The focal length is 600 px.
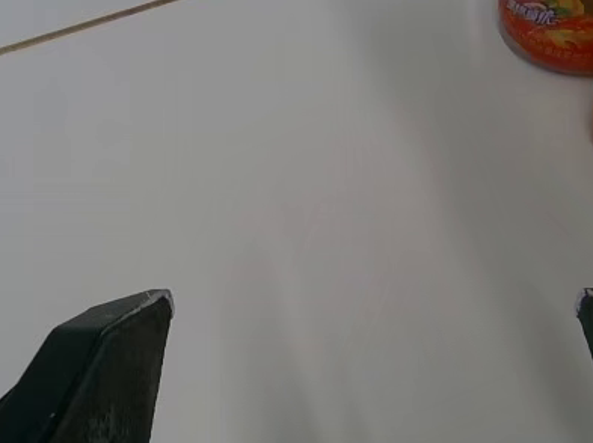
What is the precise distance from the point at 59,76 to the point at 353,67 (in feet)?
0.400

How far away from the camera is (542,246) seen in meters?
0.193

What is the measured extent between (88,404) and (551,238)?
0.168 metres

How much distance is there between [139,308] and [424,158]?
0.149m

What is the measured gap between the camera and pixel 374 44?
0.800 ft

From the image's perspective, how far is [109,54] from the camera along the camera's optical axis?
0.842 ft

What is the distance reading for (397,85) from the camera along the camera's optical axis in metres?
0.233

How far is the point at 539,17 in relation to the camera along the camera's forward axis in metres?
0.205

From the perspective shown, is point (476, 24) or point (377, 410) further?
point (476, 24)

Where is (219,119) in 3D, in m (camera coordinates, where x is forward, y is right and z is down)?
(0.233, -0.029, -0.039)

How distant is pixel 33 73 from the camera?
0.256m

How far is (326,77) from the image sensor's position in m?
0.238

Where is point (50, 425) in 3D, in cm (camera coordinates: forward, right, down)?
(6.1, -2.5, 2.1)

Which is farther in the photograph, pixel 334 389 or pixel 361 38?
pixel 361 38

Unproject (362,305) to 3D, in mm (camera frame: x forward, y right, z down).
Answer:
(189, 21, 27)

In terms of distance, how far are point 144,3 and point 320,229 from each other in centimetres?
14.1

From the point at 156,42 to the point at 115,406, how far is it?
211 millimetres

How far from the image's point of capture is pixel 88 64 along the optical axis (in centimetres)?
25.5

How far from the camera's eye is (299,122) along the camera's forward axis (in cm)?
22.8
